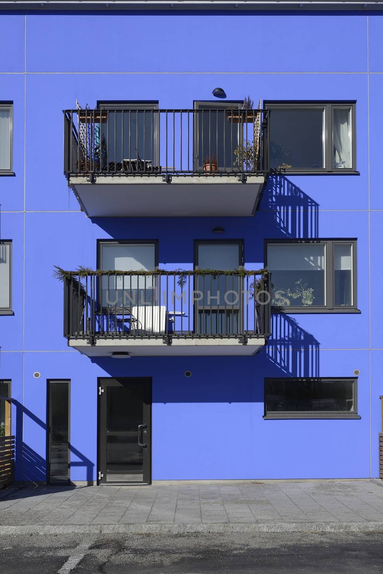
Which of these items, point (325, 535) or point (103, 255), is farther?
point (103, 255)

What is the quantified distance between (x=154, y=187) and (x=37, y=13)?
508 centimetres

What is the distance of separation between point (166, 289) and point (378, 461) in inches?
222

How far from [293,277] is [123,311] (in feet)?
12.4

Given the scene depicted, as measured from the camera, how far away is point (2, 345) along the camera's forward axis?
14.5m

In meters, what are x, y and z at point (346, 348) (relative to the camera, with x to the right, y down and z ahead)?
(3.24, 1.27, 14.60)

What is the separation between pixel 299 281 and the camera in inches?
582

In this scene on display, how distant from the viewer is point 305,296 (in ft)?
48.4

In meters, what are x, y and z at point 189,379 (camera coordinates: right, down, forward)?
(-0.03, 1.91, 14.49)

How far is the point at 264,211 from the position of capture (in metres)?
14.9

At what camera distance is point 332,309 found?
1462cm

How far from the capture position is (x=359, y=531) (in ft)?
33.5

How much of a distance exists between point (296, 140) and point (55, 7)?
5.91 metres

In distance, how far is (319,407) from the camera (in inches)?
574

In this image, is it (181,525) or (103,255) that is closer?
(181,525)

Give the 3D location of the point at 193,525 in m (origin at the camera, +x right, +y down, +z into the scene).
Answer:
(0.03, 3.51, 10.29)

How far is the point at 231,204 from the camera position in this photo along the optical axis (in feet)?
46.5

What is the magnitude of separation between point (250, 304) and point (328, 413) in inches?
111

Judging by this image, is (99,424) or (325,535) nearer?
(325,535)

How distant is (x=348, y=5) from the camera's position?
15077 millimetres

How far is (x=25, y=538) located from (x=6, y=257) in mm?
6583
